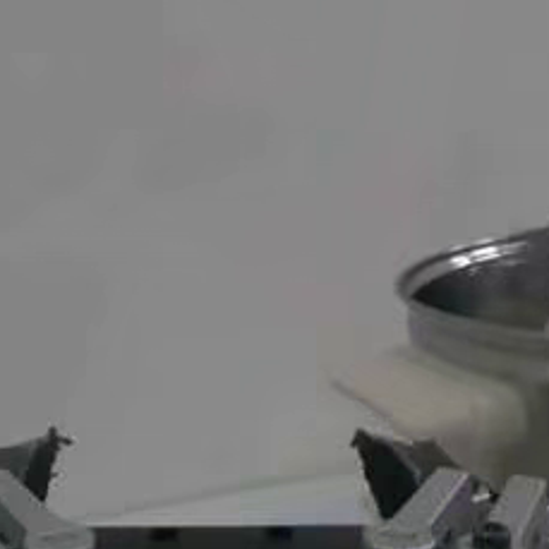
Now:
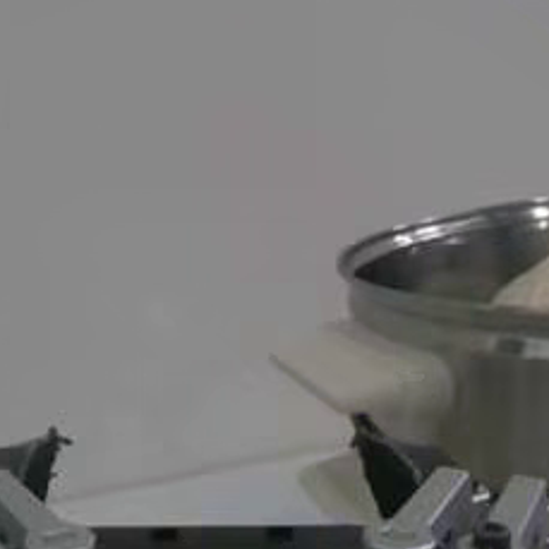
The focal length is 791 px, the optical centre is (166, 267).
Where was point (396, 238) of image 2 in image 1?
[454, 259]
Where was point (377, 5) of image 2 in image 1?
[427, 23]
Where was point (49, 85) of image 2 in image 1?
[100, 104]
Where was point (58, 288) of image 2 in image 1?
[108, 305]
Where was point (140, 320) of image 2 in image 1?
[188, 336]
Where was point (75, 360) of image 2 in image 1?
[124, 376]
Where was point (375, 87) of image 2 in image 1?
[424, 104]
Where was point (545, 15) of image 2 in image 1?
out of view
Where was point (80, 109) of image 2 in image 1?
[130, 127]
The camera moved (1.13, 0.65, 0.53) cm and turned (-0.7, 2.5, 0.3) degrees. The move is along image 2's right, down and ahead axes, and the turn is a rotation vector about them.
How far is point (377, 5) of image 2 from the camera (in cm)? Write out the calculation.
Match in image 1: (427, 23)
Lens distortion: small
Without the rotation = (427, 23) rotated by (0.7, -2.5, -0.3) degrees = (389, 14)
Disparity in x = 389 - 377 = 12 px
Pixels from centre = 389 - 166 = 223 px
Depth = (focal length · move right - pixels from centre · move ahead) / disparity = (791 · 1.13 - 223 · 0.53) / 12 = (893.83 - 118.19) / 12 = 775.64 / 12 = 64.6 cm
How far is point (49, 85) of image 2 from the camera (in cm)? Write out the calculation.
Match in image 1: (100, 104)
Lens distortion: small
Without the rotation = (100, 104) rotated by (0.7, -2.5, -0.3) degrees = (64, 94)
Disparity in x = 64 - 49 = 15 px
Pixels from centre = 64 - 166 = -102 px
Depth = (focal length · move right - pixels from centre · move ahead) / disparity = (791 · 1.13 - (-102) · 0.53) / 15 = (893.83 - (-54.06)) / 15 = 947.89 / 15 = 63.2 cm
